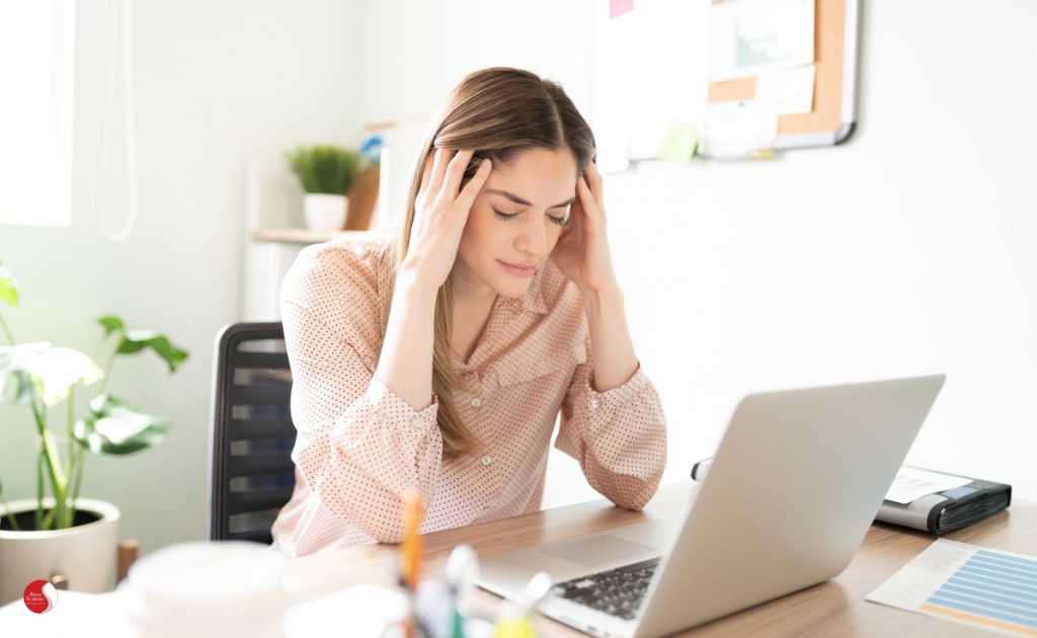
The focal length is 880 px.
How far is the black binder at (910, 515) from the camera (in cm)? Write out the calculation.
Edges: (695, 463), (995, 515)
Physical span ~ 37.8 cm
Span in pixels = sqrt((995 - 695)**2 + (515 - 463)**2) = 304 px
Depth = focal length * physical span / span in pixels = 880 * 37.8 / 304 = 109.4 cm
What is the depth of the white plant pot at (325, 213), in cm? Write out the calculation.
Edges: (303, 212), (347, 212)
Physical span ~ 12.5 cm
Span in pixels = 347 - 303 = 44 px
Depth = focal length * physical span / span in pixels = 880 * 12.5 / 44 = 250.0 cm
